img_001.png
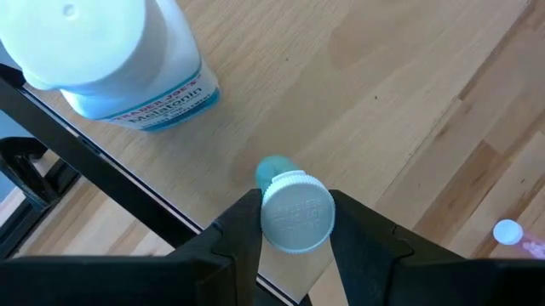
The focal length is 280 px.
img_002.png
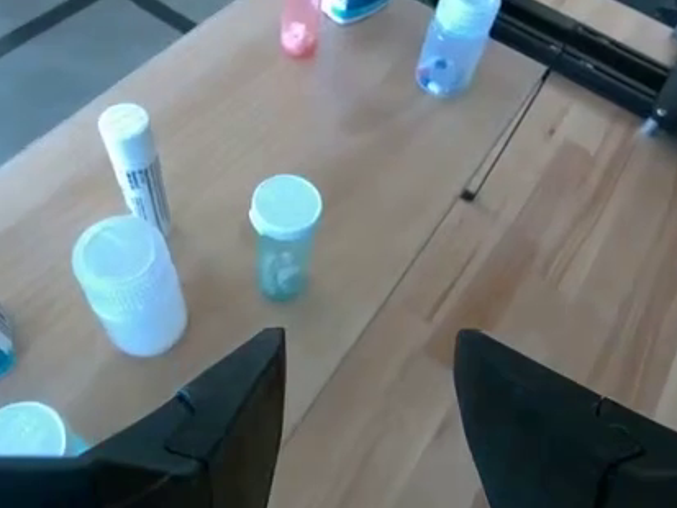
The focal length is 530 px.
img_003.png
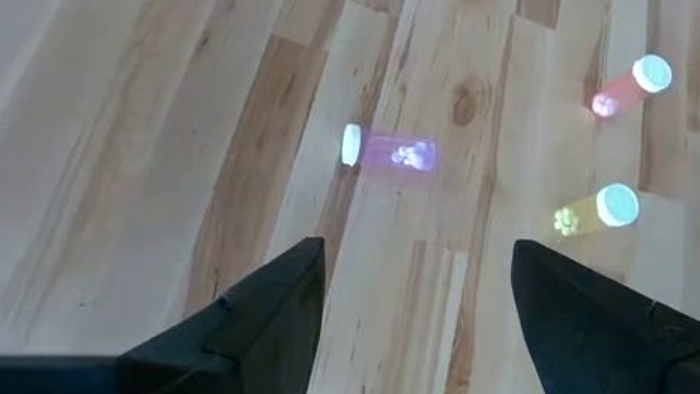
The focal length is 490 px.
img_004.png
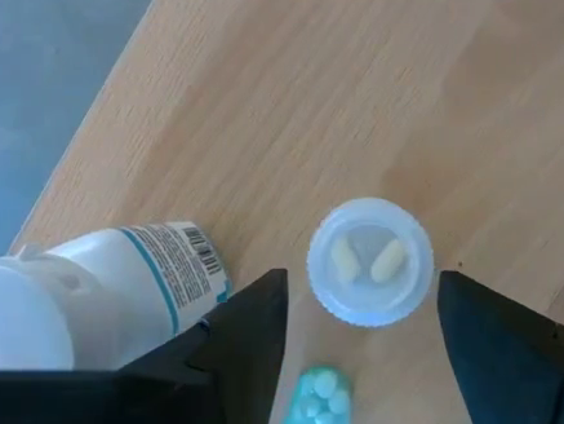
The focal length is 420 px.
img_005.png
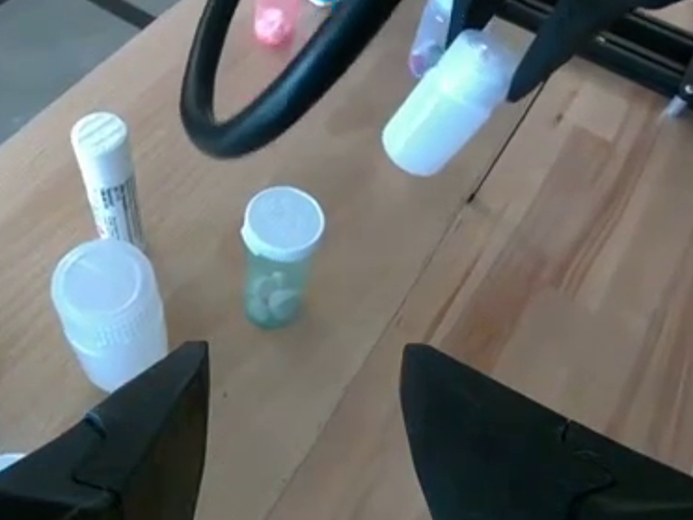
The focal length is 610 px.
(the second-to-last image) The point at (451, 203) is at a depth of 15.3 centimeters.
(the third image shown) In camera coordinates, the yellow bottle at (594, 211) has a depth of 30.6 centimeters.
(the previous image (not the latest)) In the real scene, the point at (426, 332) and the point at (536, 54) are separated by 11.3 centimeters, point to point.
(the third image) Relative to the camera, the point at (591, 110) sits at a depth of 38.5 centimeters.
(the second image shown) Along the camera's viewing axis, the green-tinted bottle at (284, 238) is 19.8 centimeters out.
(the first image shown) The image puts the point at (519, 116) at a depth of 31.4 centimeters.
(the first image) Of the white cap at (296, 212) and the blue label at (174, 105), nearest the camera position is the white cap.
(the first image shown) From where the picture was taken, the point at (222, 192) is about 15.5 centimeters away.
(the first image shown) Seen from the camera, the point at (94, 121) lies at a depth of 15.2 centimeters.
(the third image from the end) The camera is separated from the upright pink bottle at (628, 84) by 34.2 centimeters.
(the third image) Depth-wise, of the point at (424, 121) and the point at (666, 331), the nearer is the point at (666, 331).
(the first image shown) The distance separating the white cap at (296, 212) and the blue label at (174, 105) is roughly 6.8 centimeters.
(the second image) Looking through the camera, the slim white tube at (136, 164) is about 20.6 centimeters away.
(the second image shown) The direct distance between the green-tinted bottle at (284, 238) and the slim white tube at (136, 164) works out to 6.6 centimeters.
